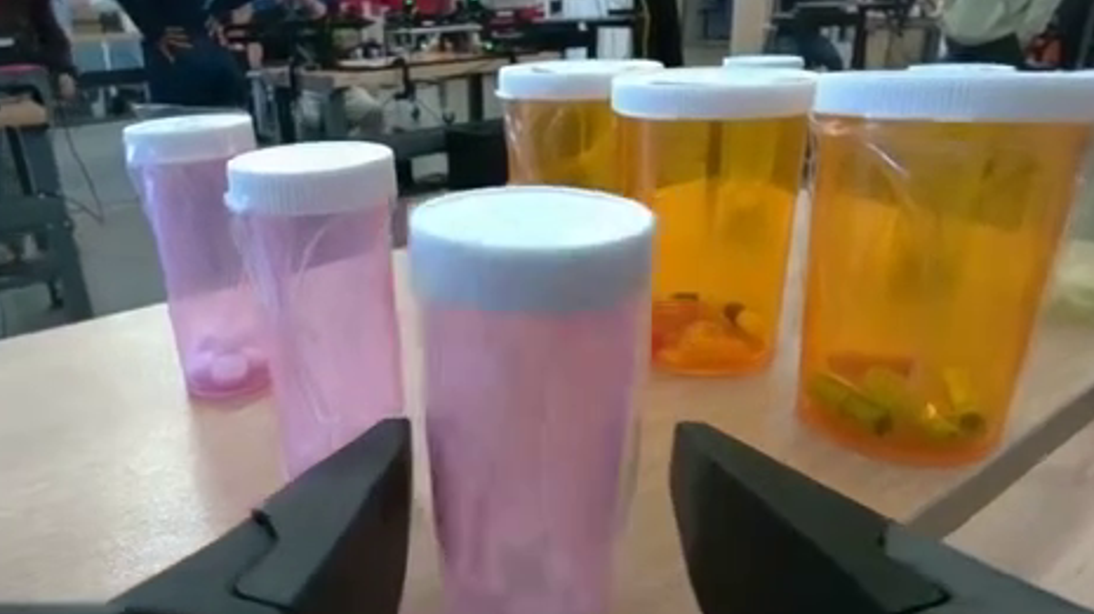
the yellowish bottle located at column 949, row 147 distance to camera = 12 centimetres
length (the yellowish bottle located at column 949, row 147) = 7 centimetres
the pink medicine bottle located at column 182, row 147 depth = 16 centimetres
